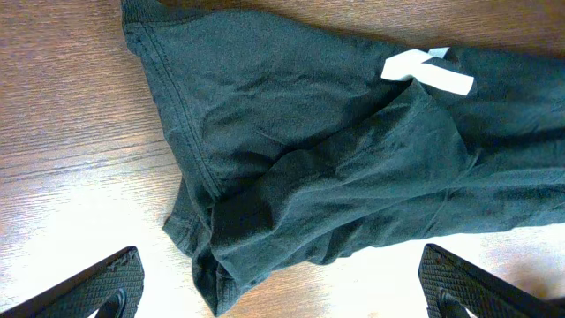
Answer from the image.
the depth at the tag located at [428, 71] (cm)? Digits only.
21.1
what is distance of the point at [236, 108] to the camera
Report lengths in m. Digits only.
0.206
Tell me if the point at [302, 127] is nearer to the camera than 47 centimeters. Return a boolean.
true
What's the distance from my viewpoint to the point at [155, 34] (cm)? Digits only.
17.2
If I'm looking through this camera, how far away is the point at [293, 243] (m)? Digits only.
0.251
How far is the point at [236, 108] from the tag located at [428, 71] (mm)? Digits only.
145
